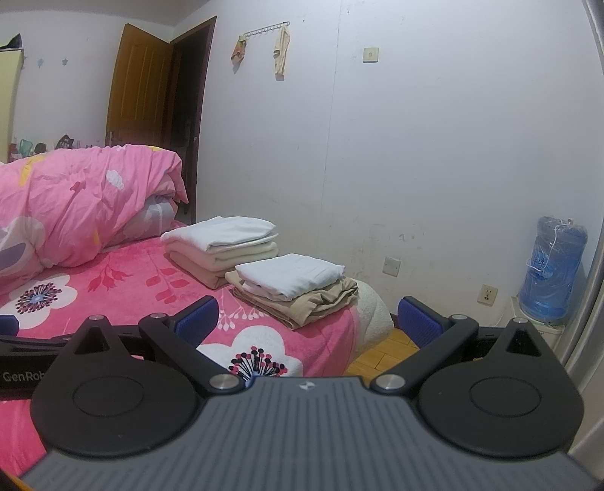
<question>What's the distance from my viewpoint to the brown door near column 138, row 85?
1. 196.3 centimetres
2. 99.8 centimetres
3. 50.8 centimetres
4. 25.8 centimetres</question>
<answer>1</answer>
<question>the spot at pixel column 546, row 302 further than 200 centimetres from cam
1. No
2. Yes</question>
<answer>1</answer>
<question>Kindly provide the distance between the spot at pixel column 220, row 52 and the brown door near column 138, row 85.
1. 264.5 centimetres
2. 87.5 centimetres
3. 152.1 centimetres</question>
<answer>2</answer>
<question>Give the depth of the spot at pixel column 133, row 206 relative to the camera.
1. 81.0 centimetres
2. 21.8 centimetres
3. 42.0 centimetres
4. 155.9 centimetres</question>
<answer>1</answer>
